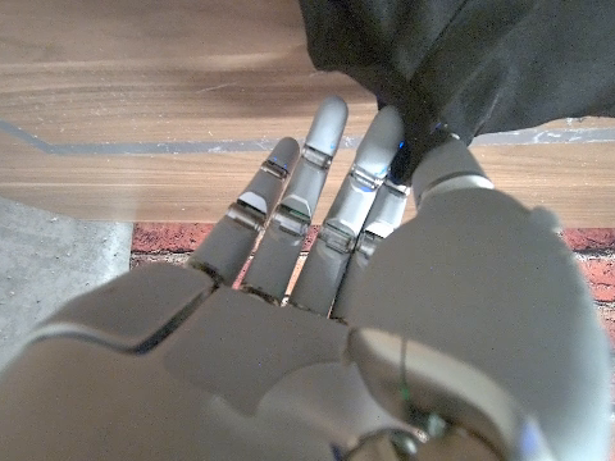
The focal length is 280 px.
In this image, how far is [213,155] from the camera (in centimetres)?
27.2

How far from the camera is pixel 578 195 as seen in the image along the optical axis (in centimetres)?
29.9

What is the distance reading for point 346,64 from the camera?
0.129m

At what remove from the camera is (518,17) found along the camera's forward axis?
0.340 ft

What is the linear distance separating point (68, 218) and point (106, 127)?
0.393 m

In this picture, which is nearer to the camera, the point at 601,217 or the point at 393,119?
the point at 393,119

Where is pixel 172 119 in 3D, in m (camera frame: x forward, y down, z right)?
(0.221, -0.075, -0.099)

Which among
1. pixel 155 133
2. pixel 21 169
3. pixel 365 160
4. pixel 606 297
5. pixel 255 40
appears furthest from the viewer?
pixel 606 297

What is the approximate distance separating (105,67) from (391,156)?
0.172 meters

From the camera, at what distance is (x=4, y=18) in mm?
152

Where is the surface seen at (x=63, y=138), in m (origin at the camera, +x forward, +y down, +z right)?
(0.262, -0.072, -0.207)

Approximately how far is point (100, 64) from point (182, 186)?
18.4 cm

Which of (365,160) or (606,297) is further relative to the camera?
(606,297)

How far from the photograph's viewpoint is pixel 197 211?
456mm

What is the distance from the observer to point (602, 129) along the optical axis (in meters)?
0.190

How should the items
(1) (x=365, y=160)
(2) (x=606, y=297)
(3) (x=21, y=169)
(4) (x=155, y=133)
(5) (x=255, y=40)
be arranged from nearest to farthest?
(1) (x=365, y=160) → (5) (x=255, y=40) → (4) (x=155, y=133) → (3) (x=21, y=169) → (2) (x=606, y=297)

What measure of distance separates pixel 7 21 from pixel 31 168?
230mm

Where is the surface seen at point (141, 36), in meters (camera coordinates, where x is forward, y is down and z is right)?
(0.154, -0.091, -0.083)

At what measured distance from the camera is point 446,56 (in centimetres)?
11.2

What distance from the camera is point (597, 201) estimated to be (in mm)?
312

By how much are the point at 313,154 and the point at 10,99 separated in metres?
0.231

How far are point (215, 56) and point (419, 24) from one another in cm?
10.7

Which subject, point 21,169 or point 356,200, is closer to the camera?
point 356,200
